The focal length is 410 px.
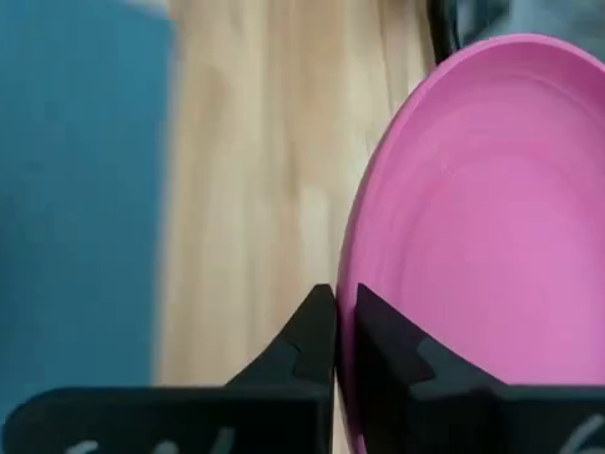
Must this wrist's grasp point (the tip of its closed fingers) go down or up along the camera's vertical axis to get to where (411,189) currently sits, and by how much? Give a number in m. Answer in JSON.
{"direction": "up", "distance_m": 0.031}

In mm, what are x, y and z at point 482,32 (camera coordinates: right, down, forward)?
(193, -209, 438)

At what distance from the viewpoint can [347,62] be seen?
0.364 m

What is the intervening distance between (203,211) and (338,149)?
4.97 inches

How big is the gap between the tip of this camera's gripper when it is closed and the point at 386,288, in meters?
0.020

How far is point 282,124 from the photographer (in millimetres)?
303

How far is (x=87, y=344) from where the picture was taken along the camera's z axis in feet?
0.638

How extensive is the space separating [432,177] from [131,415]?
0.391ft

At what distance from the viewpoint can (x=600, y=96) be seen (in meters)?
0.160

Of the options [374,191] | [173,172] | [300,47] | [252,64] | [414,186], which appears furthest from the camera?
[300,47]

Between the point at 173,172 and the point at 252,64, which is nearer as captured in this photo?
the point at 173,172

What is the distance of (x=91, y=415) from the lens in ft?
0.116

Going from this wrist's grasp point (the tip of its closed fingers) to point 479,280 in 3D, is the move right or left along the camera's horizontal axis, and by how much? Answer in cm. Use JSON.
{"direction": "right", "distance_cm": 5.1}

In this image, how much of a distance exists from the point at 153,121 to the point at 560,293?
0.231 meters

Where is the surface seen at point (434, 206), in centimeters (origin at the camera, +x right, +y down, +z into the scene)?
(4.4, -0.7, 13.5)

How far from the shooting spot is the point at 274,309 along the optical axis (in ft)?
0.823

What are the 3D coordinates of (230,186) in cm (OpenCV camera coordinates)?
(-4.6, -2.6, 26.3)

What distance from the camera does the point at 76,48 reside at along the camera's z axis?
0.241m

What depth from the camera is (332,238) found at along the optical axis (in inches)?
11.44

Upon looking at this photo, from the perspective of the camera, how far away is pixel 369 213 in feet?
0.337

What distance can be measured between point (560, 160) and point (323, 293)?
0.123 meters

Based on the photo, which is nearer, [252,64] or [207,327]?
[207,327]

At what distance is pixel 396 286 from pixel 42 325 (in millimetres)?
164

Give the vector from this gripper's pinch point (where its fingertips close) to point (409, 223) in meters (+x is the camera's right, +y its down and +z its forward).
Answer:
(0.023, -0.021, 0.021)

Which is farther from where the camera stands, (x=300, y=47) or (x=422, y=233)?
(x=300, y=47)

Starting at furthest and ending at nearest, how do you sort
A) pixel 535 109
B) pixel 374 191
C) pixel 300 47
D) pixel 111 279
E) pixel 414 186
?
pixel 300 47, pixel 111 279, pixel 535 109, pixel 414 186, pixel 374 191

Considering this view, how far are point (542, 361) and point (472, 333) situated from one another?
3.7 cm
